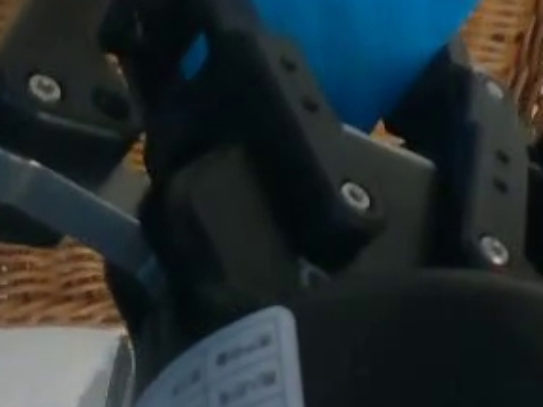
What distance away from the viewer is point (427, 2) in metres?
0.203

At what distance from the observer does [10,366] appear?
20.30 inches

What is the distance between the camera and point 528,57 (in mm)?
458

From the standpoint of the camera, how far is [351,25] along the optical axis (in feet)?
0.663

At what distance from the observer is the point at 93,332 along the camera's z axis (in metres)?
0.514

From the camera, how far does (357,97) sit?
0.209m

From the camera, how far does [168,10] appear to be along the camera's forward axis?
185 millimetres

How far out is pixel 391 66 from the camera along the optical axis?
0.208m
